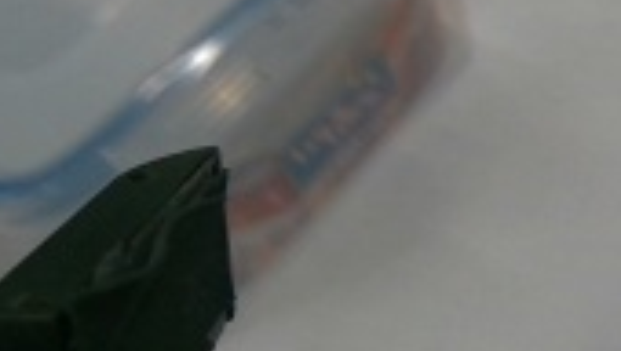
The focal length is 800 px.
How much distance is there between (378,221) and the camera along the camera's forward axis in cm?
19.5

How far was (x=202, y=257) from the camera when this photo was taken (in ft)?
0.28

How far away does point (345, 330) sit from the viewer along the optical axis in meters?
0.18

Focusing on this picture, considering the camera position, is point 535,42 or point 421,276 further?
point 535,42

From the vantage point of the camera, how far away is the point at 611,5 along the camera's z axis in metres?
0.21

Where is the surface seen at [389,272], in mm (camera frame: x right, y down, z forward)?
(19, 23, 187)

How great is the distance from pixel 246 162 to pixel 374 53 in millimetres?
41

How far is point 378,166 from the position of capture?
0.671 ft

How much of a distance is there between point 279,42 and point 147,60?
0.082ft

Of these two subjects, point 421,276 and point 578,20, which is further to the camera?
point 578,20

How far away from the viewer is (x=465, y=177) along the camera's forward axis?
0.19m

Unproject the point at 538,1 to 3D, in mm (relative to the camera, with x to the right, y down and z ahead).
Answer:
(65, -50, 217)

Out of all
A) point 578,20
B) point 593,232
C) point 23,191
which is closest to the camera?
point 23,191

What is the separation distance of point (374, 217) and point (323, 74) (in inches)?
1.56

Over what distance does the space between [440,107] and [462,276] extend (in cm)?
5.0

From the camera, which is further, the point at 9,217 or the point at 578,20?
the point at 578,20

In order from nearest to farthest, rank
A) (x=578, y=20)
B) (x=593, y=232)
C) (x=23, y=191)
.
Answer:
(x=23, y=191) → (x=593, y=232) → (x=578, y=20)

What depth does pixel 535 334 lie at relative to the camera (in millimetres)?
166

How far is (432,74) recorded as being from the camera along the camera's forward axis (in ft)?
0.70

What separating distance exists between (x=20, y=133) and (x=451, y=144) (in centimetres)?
9.8

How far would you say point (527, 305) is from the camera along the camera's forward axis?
6.69 inches

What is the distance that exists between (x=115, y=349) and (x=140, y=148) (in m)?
0.08

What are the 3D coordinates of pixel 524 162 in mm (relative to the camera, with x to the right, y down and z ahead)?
(52, -3, 190)
